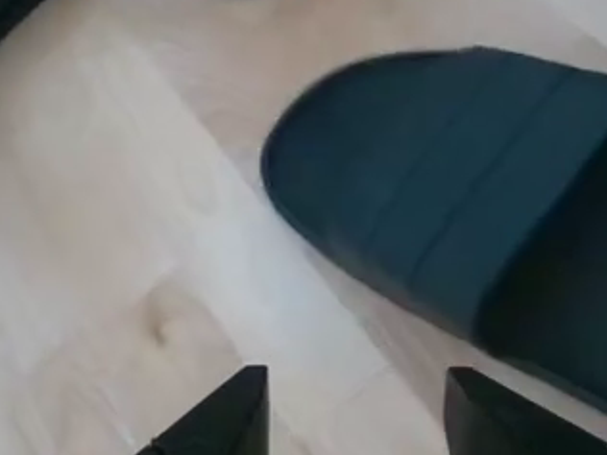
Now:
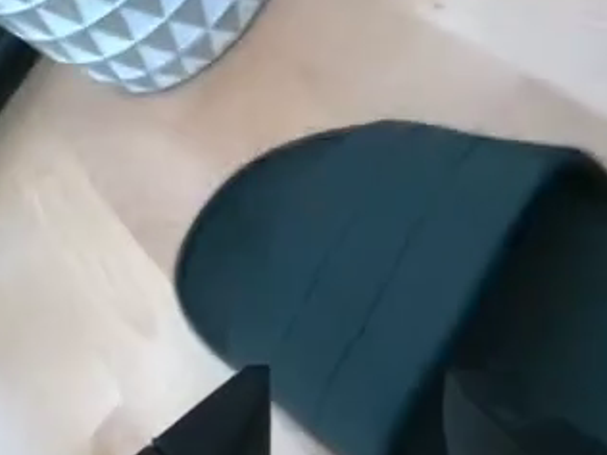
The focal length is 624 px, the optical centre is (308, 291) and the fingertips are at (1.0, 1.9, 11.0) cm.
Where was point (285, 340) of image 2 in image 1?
[376, 223]
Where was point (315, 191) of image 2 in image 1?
[418, 95]
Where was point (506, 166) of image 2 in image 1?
[595, 94]
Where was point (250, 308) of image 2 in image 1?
[341, 193]
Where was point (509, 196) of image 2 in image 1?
[597, 121]
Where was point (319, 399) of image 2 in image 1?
[410, 274]
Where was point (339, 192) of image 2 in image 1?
[441, 99]
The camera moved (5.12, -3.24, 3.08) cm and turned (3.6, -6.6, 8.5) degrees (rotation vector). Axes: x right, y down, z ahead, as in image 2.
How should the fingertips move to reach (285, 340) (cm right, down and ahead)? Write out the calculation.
Match in image 1: (376, 223)
Lens distortion: small
Without the rotation = (376, 223) rotated by (-3.6, 6.6, -8.5) degrees = (441, 247)
Parallax in x = 441 - 285 = 156 px
Pixels from centre = 441 - 308 = 133 px
Depth = (focal length * move right - pixels from centre * move ahead) / parallax = (624 * 5.12 - 133 * 3.08) / 156 = (3194.88 - 409.64) / 156 = 2785.24 / 156 = 17.9 cm
Right of the camera = (x - centre x) * depth / focal length = (285 - 308) * 17.9 / 624 = -0.7 cm
Down from the camera = (y - centre y) * depth / focal length = (340 - 291) * 17.9 / 624 = 1.4 cm
Offset = (right, down, depth) - fingertips = (-0.7, 1.4, 17.9) - (1.0, 1.9, 11.0) = (-1.7, -0.5, 6.9) cm
Between the fingers? no
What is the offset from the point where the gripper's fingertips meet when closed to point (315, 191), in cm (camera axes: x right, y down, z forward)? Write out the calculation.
Match in image 1: (418, 95)
Lens distortion: small
Without the rotation = (418, 95) rotated by (-3.6, 6.6, -8.5) degrees = (463, 114)
Parallax in x = 463 - 315 = 148 px
Pixels from centre = 463 - 308 = 155 px
Depth = (focal length * move right - pixels from centre * move ahead) / parallax = (624 * 5.12 - 155 * 3.08) / 148 = (3194.88 - 477.4) / 148 = 2717.48 / 148 = 18.4 cm
Right of the camera = (x - centre x) * depth / focal length = (315 - 308) * 18.4 / 624 = 0.2 cm
Down from the camera = (y - centre y) * depth / focal length = (191 - 291) * 18.4 / 624 = -2.9 cm
Offset = (right, down, depth) - fingertips = (0.2, -2.9, 18.4) - (1.0, 1.9, 11.0) = (-0.8, -4.8, 7.4) cm
Between the fingers? no
